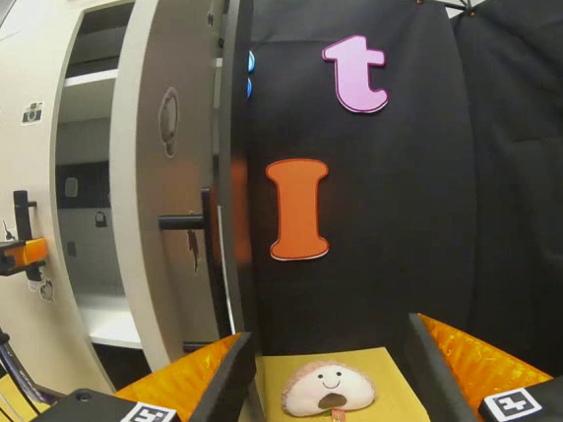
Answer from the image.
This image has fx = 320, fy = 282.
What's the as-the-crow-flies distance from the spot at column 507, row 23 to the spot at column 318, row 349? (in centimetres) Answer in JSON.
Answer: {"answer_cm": 72.8}
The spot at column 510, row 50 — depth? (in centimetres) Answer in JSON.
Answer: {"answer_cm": 36.3}
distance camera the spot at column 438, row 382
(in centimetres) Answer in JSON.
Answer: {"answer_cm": 7.8}
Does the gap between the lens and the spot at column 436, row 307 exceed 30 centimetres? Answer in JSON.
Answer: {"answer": true}
